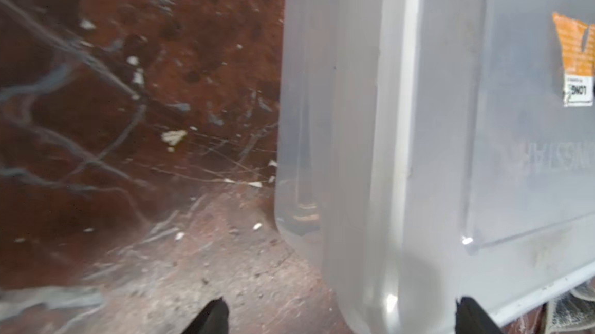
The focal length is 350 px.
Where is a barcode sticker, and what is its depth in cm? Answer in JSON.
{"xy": [577, 35], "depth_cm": 13.7}
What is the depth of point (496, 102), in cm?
11.2
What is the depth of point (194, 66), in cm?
12.9
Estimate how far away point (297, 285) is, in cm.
16.3
